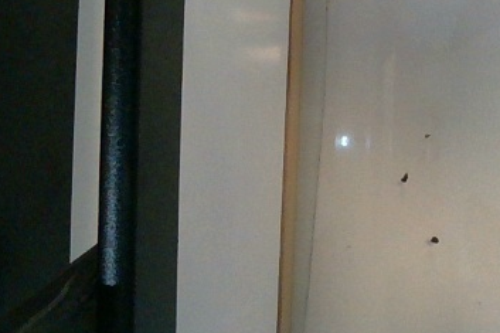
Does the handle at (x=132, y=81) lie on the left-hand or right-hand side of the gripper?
left
